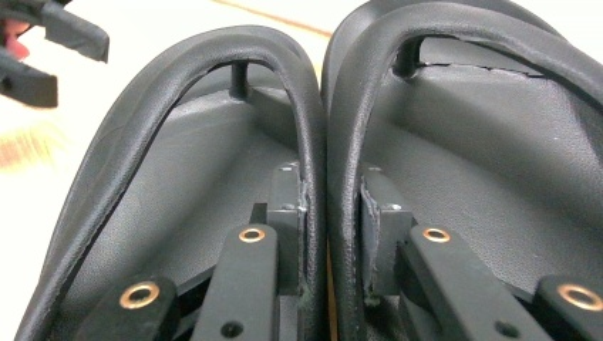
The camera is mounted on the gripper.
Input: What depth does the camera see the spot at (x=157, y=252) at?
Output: 0.127 m
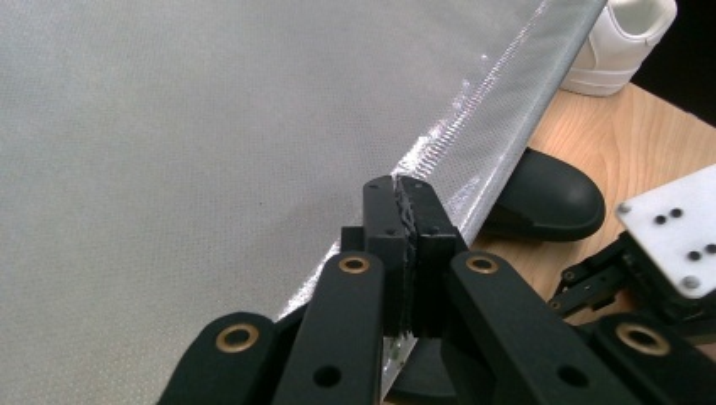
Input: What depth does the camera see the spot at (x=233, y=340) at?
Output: 0.061 m
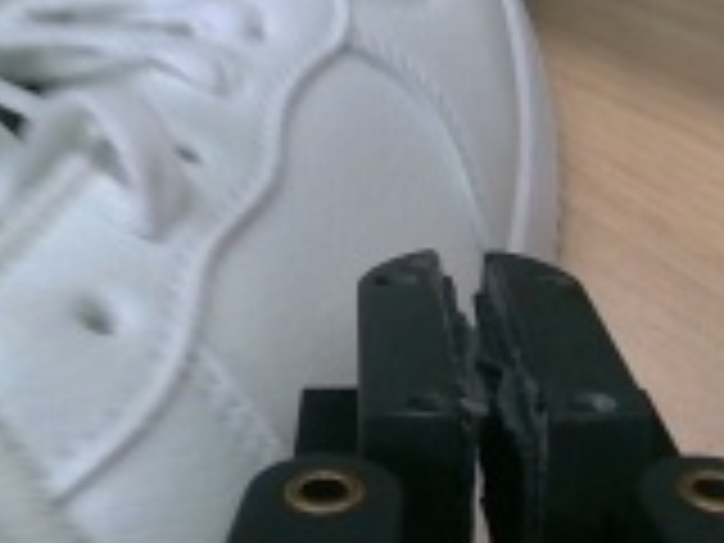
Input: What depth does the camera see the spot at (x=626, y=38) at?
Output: 0.219 m
